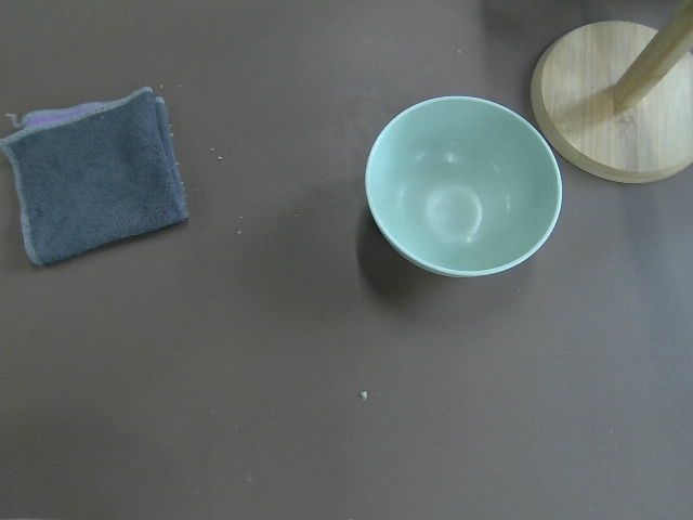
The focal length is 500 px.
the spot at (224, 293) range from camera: 38.0 centimetres.
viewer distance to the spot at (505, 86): 42.8 centimetres.
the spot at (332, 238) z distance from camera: 39.1 centimetres.
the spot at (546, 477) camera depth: 34.2 centimetres.
